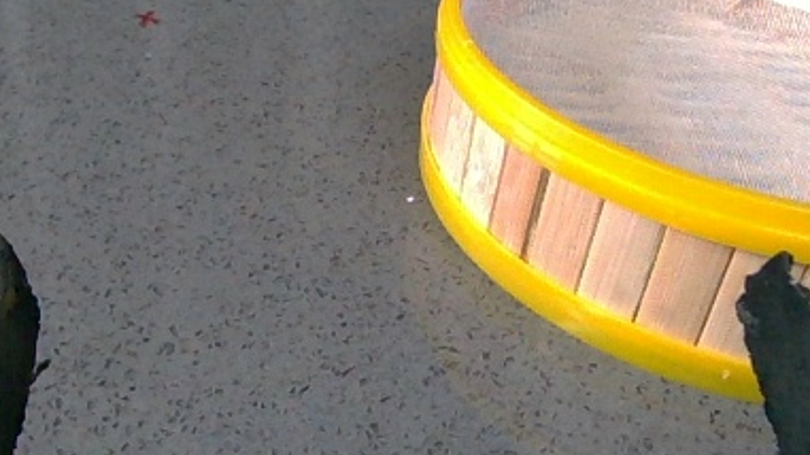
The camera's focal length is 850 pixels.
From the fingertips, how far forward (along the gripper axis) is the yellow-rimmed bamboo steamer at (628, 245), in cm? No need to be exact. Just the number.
11

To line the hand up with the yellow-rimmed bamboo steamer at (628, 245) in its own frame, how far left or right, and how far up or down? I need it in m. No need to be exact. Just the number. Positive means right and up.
(0.08, -0.08)

